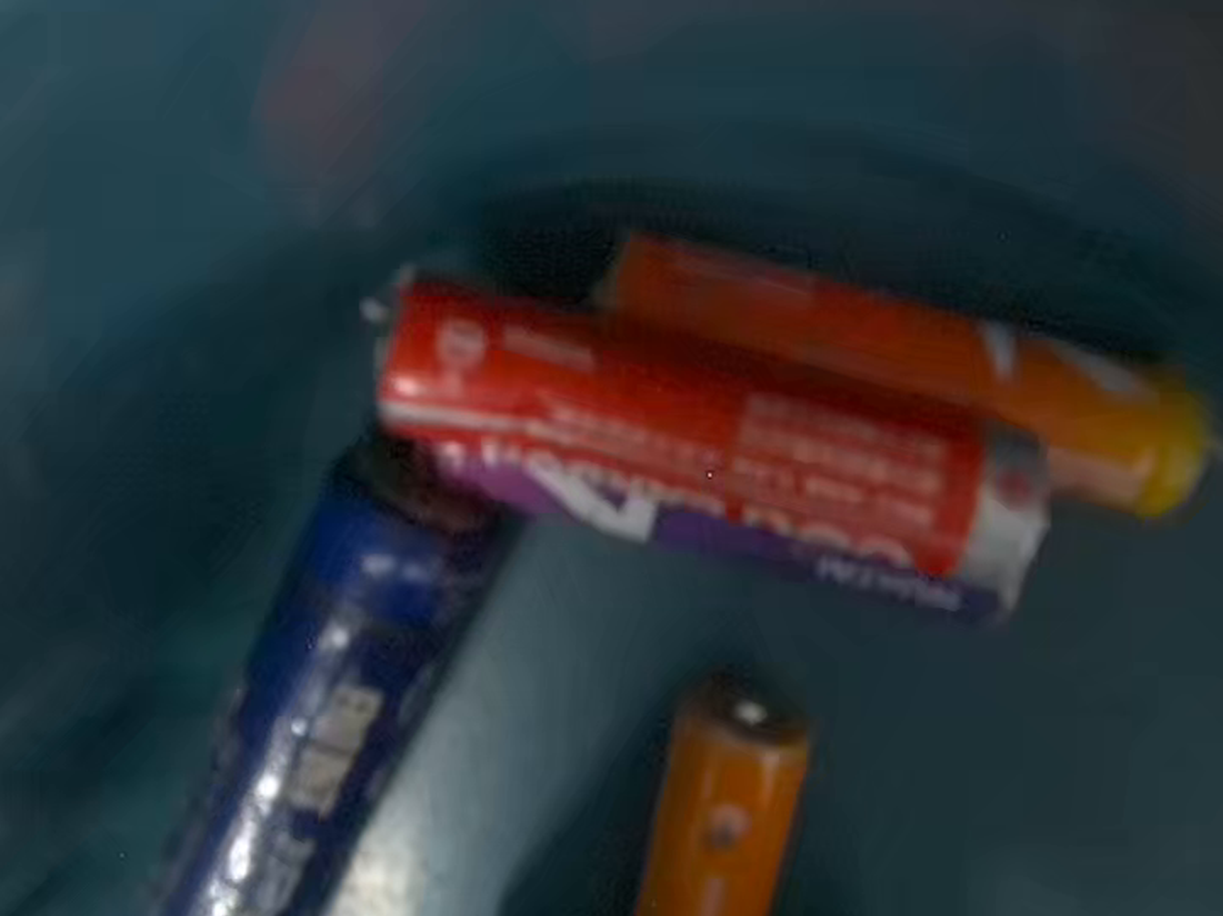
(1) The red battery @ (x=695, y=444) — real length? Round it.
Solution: 0.04 m.
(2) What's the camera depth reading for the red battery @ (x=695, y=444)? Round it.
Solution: 0.07 m.
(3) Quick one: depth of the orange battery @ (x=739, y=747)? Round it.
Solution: 0.09 m.
